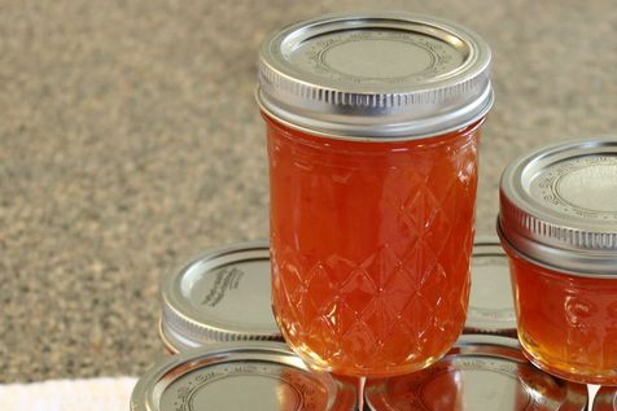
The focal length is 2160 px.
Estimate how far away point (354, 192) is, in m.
0.659
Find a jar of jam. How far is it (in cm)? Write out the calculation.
Pixel: (372, 184)
Edge pixels: (370, 376), (377, 13)
Apparent size = sqrt((377 - 370)**2 + (376 - 13)**2) = 363 px
Actual size ~ 11.3 cm
Distance = focal length * actual size / apparent size = 2160 * 11.3 / 363 = 67.2 cm
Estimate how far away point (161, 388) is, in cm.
70.9
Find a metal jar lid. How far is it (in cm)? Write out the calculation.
Pixel: (375, 77)
Edge pixels: (258, 74), (489, 77)
Apparent size = sqrt((489 - 258)**2 + (77 - 74)**2) = 231 px
Actual size ~ 7.1 cm
Distance = focal length * actual size / apparent size = 2160 * 7.1 / 231 = 66.4 cm
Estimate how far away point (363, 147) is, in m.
0.651
